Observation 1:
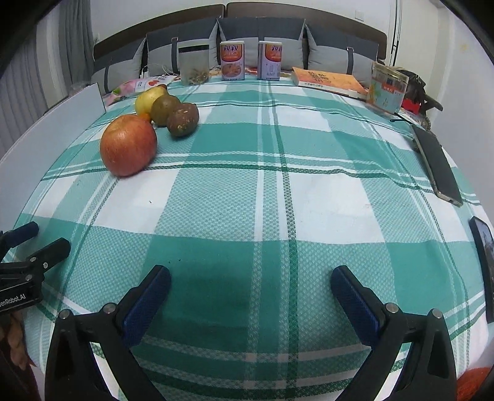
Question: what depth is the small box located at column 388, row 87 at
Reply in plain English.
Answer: Relative to the camera, the small box located at column 388, row 87 sits at a depth of 26.4 cm.

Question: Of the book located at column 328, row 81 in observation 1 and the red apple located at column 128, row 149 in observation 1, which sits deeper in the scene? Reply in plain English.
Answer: Out of the book located at column 328, row 81 in observation 1 and the red apple located at column 128, row 149 in observation 1, the one further from the camera is the book.

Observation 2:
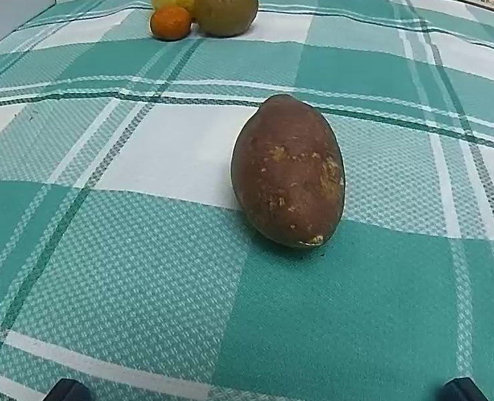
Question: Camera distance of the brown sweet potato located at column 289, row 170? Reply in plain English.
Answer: The camera sees the brown sweet potato located at column 289, row 170 at a depth of 12.3 cm.

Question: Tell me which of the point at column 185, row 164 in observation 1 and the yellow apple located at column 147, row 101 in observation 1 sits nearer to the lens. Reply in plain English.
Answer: For the point at column 185, row 164 in observation 1 versus the yellow apple located at column 147, row 101 in observation 1, closer to the camera is the point at column 185, row 164 in observation 1.

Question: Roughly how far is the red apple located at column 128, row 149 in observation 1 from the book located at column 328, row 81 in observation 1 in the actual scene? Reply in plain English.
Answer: The distance separating the red apple located at column 128, row 149 in observation 1 and the book located at column 328, row 81 in observation 1 is roughly 50.4 cm.

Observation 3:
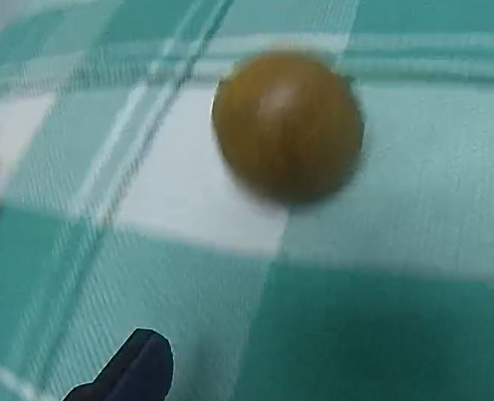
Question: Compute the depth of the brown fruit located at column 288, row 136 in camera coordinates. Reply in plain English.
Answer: The brown fruit located at column 288, row 136 sits 13.0 cm from the camera.

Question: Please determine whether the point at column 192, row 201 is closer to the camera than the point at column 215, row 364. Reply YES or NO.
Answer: NO

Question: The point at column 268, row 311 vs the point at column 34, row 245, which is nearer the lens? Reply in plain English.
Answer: In the depth comparison of the point at column 268, row 311 and the point at column 34, row 245, the closer one is the point at column 268, row 311.

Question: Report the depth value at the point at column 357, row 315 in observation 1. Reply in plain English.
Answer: The point at column 357, row 315 in observation 1 lies at roughly 6.9 cm from the camera.

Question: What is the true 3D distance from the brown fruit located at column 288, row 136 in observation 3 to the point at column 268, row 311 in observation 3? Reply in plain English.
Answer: The distance separating the brown fruit located at column 288, row 136 in observation 3 and the point at column 268, row 311 in observation 3 is roughly 5.2 cm.

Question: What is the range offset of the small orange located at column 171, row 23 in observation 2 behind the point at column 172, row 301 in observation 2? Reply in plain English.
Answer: The difference in camera distance, the small orange located at column 171, row 23 in observation 2 minus the point at column 172, row 301 in observation 2, is 15.8 cm.

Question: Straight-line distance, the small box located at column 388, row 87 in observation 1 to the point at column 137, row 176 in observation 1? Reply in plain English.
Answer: The vector from the small box located at column 388, row 87 in observation 1 to the point at column 137, row 176 in observation 1 has a length of 49.4 cm.

